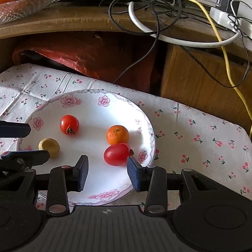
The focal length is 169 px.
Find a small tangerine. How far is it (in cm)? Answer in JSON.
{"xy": [117, 134], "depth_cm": 21.7}
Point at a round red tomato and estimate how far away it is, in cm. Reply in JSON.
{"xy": [68, 124], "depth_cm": 23.1}
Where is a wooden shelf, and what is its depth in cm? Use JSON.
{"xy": [84, 20], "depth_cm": 21.9}
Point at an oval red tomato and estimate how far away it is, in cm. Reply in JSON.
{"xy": [116, 154], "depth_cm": 19.6}
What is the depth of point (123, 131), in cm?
22.0
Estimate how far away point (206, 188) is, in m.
0.07
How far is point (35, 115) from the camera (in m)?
0.24
